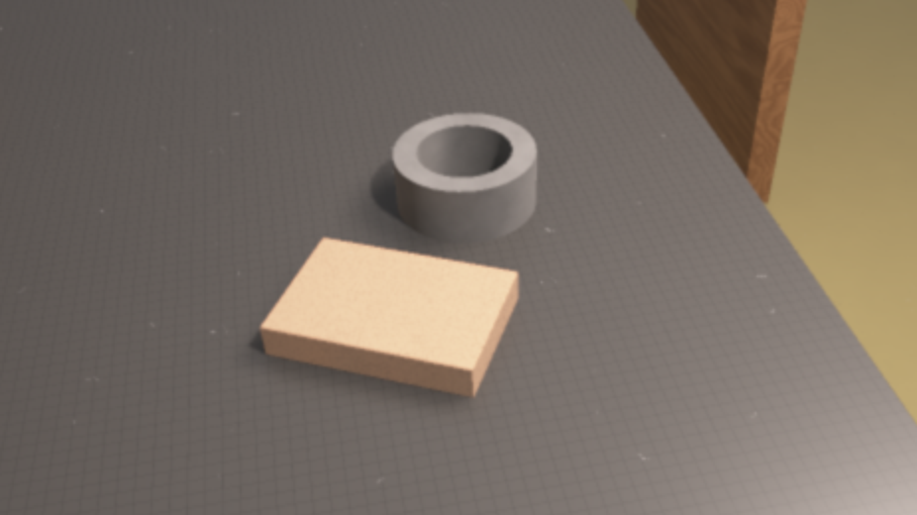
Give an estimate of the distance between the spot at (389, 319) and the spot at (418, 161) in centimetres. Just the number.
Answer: 16.2
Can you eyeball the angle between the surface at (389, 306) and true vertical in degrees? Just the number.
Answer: 90
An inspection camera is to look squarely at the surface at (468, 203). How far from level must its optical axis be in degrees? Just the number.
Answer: 0
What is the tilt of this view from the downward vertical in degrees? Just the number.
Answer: 52
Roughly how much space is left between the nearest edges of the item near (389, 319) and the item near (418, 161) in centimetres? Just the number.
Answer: 5.2
